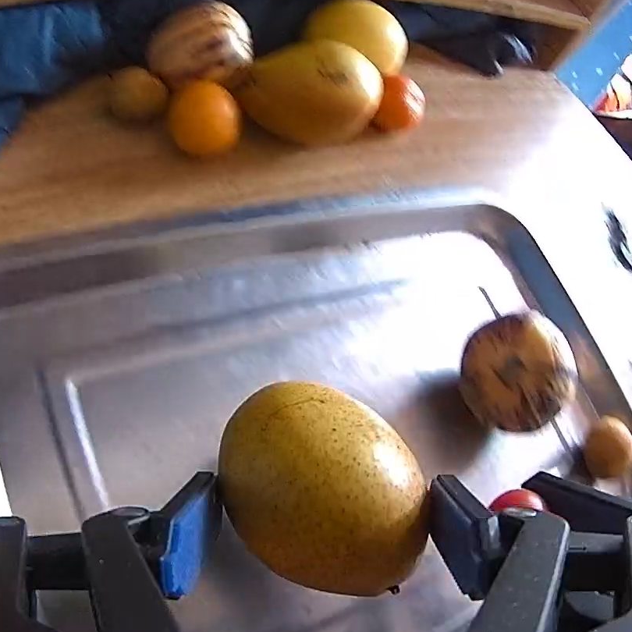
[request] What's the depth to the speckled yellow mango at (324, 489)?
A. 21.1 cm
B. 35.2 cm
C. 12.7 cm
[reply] C. 12.7 cm
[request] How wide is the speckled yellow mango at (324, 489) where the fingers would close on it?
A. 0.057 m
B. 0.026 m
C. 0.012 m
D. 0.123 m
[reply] A. 0.057 m
